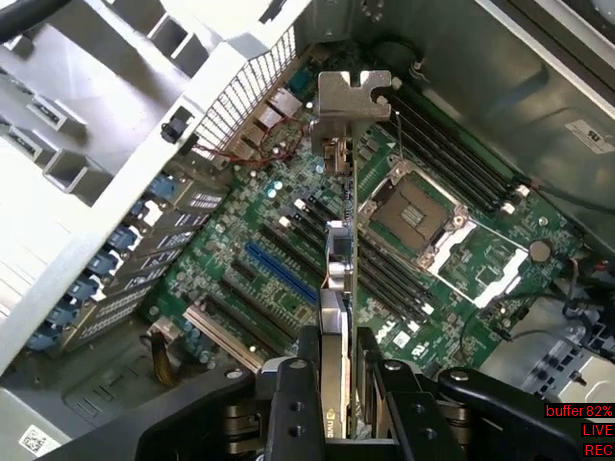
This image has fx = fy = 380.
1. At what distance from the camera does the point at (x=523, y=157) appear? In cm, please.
about 31.8 cm
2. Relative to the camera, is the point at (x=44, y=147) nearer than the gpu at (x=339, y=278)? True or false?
false
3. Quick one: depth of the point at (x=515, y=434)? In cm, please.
about 8.7 cm
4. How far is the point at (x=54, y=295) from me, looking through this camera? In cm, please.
about 20.0 cm
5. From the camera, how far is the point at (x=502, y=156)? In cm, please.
about 34.0 cm
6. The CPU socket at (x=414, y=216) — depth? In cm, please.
about 34.6 cm
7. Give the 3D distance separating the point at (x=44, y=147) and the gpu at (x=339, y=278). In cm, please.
about 33.4 cm
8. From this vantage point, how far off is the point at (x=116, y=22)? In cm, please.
about 35.9 cm
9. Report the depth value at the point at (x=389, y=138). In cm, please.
about 34.6 cm
